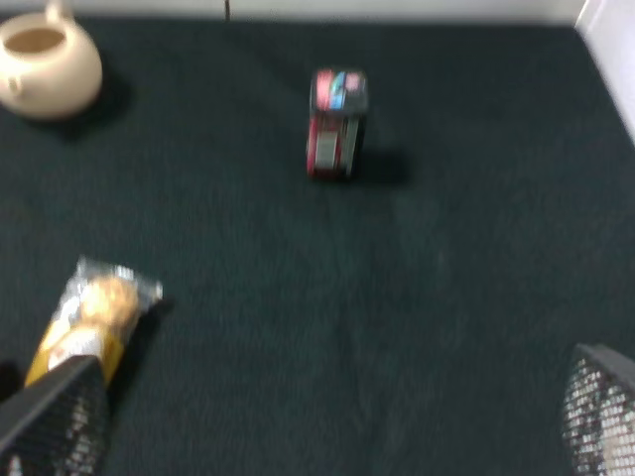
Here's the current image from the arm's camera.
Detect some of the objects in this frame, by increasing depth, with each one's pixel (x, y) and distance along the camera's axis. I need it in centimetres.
- yellow snack package: [99, 308]; 37.5 cm
- small red black box: [338, 108]; 42.9 cm
- beige ceramic pot: [51, 67]; 46.0 cm

